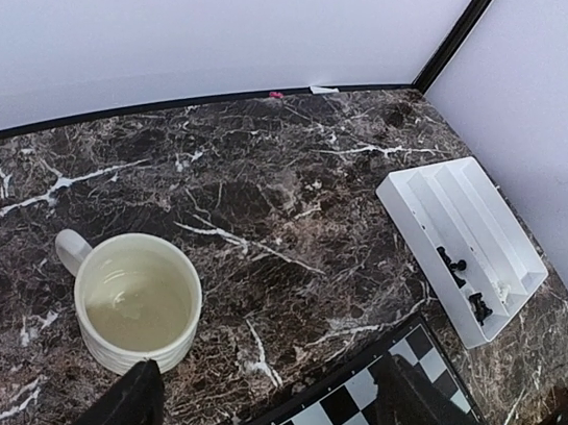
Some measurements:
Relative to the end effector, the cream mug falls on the left.
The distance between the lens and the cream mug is 0.28m.
